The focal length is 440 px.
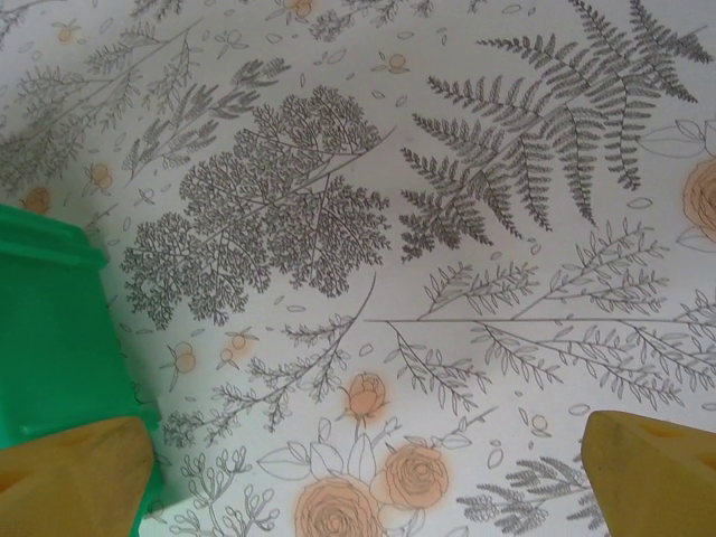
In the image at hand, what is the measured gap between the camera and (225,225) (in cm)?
22.4

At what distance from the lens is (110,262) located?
9.26 inches

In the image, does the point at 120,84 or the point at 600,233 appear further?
the point at 120,84

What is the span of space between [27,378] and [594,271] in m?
0.223

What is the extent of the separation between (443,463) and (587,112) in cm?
16.7

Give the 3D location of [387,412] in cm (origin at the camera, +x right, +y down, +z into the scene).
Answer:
(1.2, 6.4, 19.3)

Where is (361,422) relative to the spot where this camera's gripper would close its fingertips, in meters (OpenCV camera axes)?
(-0.001, 0.033, 0.101)

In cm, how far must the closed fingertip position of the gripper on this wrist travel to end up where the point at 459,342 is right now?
10.6

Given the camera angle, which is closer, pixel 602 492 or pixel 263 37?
pixel 602 492

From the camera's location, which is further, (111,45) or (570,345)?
(111,45)

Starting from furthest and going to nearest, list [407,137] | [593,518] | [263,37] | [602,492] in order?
[263,37] > [407,137] > [593,518] > [602,492]

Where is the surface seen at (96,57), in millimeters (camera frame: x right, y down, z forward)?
(-158, -126, 258)

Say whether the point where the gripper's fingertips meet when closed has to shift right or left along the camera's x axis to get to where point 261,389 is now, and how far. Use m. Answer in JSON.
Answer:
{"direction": "left", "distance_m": 0.049}

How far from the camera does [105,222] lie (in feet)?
0.786

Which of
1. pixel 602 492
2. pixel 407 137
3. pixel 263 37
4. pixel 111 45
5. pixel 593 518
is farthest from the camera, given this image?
pixel 111 45

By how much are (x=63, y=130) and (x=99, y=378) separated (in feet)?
0.519

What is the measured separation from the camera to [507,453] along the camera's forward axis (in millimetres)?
180

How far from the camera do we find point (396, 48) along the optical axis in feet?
0.714

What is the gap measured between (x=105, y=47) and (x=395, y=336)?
242 mm

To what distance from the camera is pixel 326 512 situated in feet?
0.631

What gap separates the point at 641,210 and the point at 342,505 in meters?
0.181

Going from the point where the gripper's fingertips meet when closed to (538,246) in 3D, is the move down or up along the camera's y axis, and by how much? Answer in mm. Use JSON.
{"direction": "up", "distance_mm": 45}

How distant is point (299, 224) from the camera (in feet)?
0.705

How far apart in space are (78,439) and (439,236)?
0.509ft

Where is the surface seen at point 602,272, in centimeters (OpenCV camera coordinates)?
(10.1, 0.2, 18.3)

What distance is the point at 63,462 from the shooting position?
7.0 centimetres

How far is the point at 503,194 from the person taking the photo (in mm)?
196
